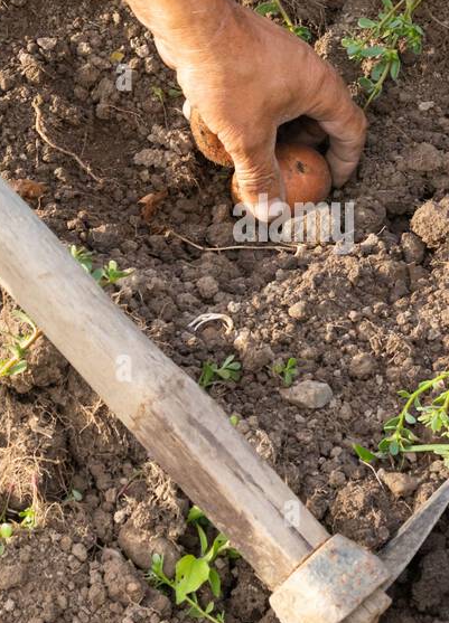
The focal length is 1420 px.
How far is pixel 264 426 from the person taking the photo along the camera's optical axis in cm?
267

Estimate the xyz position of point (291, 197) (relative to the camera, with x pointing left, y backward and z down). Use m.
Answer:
(-0.15, -3.08, -0.25)

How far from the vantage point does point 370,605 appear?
2365 mm

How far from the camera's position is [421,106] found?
319 cm

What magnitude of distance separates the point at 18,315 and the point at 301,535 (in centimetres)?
72

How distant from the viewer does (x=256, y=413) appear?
270 cm

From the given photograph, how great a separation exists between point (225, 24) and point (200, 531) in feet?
3.27

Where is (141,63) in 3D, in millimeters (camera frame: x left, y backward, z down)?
(189, -3246, -570)

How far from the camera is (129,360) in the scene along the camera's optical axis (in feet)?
8.07

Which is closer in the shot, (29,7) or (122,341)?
(122,341)

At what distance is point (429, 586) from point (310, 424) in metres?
0.38

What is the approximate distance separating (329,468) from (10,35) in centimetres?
135

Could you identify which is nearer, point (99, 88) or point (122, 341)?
point (122, 341)

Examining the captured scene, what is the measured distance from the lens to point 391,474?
2.61m

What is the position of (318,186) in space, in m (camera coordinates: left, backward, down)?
(-0.21, -3.08, -0.27)

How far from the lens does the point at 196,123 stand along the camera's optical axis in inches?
120

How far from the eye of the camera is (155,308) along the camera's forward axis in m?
2.84

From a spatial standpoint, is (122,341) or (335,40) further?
(335,40)

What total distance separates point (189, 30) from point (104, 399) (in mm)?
775

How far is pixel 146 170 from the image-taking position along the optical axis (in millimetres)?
3189

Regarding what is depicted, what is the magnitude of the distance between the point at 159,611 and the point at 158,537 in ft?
0.43
